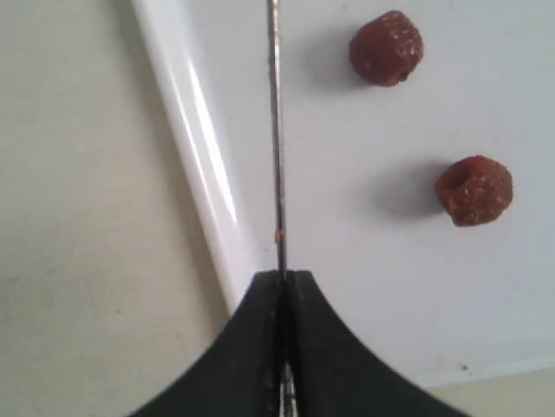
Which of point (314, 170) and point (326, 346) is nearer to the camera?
point (326, 346)

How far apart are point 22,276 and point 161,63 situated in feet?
0.416

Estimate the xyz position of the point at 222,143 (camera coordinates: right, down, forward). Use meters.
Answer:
(-0.024, -0.020, 0.189)

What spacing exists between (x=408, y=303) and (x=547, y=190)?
0.254 feet

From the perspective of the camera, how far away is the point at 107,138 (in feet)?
0.634

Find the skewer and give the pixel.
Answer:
(277,130)

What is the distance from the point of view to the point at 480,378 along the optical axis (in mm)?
207

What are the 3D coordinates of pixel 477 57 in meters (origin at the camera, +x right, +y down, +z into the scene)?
(0.081, -0.053, 0.174)

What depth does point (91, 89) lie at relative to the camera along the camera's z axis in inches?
7.42

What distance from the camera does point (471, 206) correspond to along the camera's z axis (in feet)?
0.546

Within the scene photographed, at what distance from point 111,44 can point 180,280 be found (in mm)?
111

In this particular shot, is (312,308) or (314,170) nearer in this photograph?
(312,308)

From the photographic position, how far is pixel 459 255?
0.638ft

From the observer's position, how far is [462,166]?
0.173m

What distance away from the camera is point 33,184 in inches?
7.89

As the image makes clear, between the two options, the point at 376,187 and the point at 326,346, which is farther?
the point at 376,187

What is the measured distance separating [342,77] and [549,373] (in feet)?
0.566

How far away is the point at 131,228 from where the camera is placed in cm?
20.3
